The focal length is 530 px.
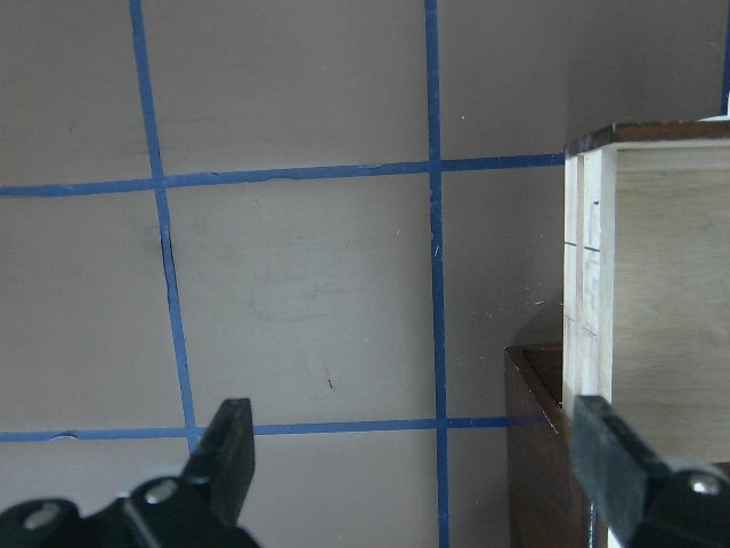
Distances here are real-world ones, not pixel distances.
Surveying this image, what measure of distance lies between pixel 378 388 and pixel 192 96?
0.302 m

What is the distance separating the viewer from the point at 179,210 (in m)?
0.465

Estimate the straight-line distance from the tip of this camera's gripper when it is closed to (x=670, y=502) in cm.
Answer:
7.8

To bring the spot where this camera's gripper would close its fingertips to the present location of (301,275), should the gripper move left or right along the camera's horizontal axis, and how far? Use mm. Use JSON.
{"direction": "left", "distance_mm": 76}

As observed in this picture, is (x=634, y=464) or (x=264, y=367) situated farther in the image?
(x=264, y=367)

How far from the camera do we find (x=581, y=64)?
0.431 meters

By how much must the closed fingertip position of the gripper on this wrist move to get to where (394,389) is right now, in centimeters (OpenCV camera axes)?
(0.7, 7.0, 33.3)

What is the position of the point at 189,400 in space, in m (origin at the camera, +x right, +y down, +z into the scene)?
(-0.173, 0.120, 0.501)

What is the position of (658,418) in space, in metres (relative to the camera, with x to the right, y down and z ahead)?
(0.189, 0.097, 0.354)

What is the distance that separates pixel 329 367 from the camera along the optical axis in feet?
1.607

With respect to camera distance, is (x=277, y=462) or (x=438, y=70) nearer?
(x=438, y=70)

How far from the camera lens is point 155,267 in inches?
18.75

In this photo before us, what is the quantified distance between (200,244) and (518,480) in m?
0.344

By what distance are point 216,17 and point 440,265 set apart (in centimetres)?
27.6

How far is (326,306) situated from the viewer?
18.83 inches

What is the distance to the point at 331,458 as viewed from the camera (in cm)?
50.8

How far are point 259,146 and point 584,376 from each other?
30.9cm

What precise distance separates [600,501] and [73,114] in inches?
19.17

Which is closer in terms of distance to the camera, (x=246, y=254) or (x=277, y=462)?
(x=246, y=254)

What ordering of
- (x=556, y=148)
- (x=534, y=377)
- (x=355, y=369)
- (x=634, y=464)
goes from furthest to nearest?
(x=355, y=369), (x=556, y=148), (x=534, y=377), (x=634, y=464)

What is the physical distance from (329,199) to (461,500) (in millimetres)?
313

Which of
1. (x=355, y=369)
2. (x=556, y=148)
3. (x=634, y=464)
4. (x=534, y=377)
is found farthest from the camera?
(x=355, y=369)

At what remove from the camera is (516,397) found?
1.461 feet

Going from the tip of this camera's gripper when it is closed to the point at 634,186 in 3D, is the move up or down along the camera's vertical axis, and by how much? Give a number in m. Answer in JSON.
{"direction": "up", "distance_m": 0.093}

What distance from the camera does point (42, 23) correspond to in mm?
436

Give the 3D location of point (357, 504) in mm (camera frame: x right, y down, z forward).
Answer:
(-16, 225, 517)

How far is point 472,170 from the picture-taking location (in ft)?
1.478
